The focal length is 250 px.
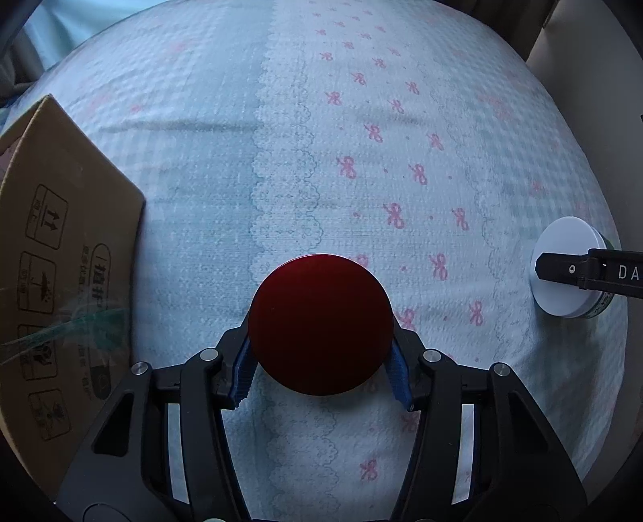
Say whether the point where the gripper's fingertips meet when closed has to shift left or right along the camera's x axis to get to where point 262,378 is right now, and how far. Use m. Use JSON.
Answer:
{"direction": "left", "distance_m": 0.030}

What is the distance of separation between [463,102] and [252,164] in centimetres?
19.1

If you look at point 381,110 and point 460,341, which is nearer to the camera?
point 460,341

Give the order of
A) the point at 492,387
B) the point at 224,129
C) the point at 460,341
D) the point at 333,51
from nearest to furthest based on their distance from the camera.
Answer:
the point at 492,387, the point at 460,341, the point at 224,129, the point at 333,51

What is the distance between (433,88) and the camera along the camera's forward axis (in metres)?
0.171

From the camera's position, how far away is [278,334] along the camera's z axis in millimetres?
79

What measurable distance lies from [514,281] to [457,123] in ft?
0.421

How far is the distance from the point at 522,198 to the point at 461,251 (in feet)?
0.286

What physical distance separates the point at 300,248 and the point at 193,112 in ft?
0.425

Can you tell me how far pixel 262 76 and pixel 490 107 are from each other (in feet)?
0.703

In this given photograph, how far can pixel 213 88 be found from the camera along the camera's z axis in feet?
0.497

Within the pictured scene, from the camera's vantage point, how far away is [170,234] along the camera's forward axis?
12.3cm

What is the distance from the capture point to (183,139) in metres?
0.137

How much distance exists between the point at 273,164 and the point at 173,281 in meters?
0.087

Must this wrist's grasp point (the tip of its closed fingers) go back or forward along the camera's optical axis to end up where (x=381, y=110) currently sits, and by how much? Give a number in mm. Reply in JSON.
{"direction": "forward", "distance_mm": 25}

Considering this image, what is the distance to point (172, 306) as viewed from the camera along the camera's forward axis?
11.3cm

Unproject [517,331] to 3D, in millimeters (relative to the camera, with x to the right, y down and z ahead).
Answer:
(128, 56, 119)

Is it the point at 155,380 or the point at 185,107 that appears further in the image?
the point at 185,107

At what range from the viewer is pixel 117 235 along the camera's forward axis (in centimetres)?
10.0

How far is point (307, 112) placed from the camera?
14.9 centimetres

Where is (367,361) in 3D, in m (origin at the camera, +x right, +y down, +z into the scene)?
(0.016, 0.040, 0.079)

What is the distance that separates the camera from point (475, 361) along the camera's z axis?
114mm

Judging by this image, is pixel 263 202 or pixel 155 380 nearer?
pixel 155 380

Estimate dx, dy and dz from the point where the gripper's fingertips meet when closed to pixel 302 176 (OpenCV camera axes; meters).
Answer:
(-0.011, -0.074, 0.006)

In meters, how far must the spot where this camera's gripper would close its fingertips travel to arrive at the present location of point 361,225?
0.050

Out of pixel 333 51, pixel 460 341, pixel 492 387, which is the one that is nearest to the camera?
pixel 492 387

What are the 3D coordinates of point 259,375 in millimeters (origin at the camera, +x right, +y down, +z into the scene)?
(-31, 65, 110)
